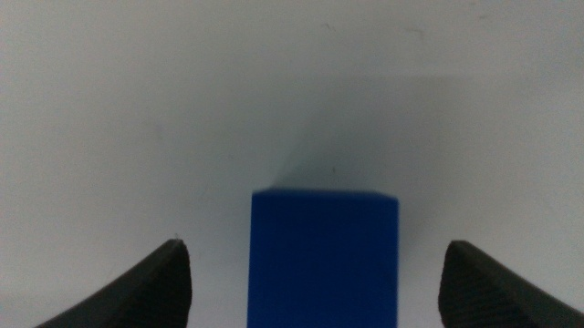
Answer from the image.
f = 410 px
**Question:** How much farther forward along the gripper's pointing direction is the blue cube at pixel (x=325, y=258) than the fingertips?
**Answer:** 1.4 cm

